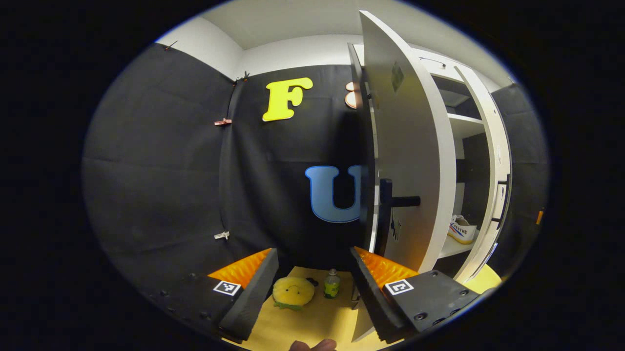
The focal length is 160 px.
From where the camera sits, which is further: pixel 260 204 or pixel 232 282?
pixel 260 204

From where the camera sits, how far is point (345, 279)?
61.8cm

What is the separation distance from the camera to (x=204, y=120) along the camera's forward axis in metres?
0.610

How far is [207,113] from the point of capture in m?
0.624

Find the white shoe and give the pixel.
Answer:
[461,229]

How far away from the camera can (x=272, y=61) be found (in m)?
0.807

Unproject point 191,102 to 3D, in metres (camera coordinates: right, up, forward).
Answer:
(-0.589, 0.414, 0.500)

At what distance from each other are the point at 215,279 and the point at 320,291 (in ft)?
2.427

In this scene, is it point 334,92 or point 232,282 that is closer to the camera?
point 232,282

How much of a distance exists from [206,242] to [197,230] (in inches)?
3.56

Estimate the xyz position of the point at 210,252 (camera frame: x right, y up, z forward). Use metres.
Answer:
(-0.516, -0.434, 0.578)

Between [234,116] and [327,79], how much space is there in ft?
1.978

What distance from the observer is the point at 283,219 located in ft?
2.574

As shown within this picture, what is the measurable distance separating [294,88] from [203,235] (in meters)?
1.016

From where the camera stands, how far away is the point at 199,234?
553 mm

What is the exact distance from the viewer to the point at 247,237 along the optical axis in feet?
2.545

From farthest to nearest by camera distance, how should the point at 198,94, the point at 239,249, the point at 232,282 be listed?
1. the point at 239,249
2. the point at 198,94
3. the point at 232,282

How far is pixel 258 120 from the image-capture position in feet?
2.554
